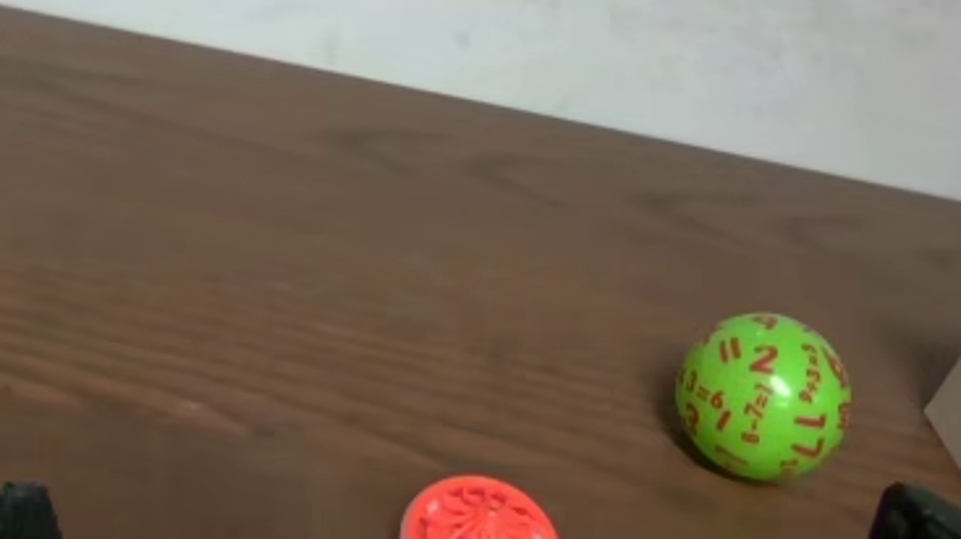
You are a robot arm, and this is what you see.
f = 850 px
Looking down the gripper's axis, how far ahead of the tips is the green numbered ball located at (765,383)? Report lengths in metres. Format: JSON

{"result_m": 0.188}

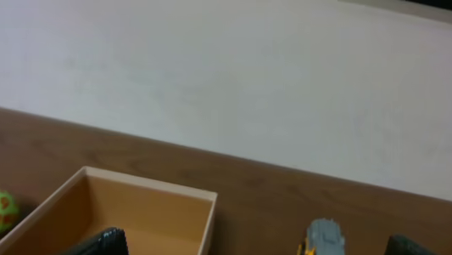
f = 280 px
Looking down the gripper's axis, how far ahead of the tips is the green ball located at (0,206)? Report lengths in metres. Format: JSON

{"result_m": 0.212}

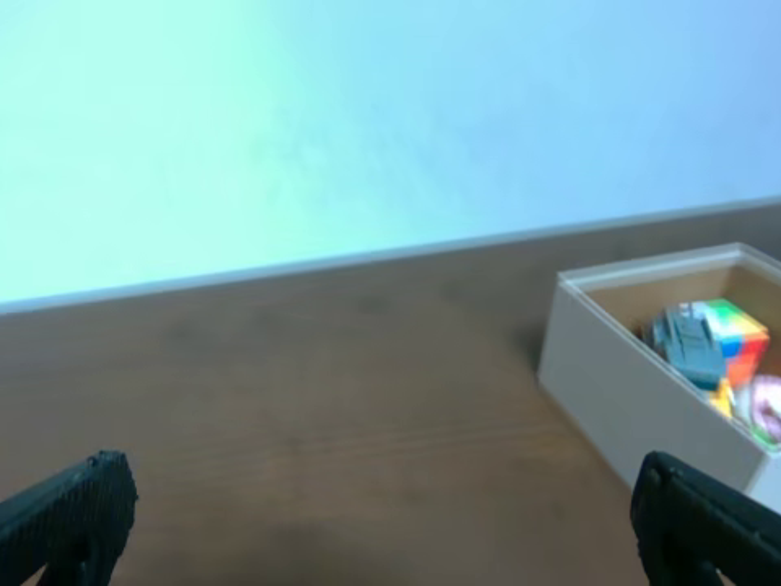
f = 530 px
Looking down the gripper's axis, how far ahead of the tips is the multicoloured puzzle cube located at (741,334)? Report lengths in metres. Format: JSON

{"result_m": 0.301}

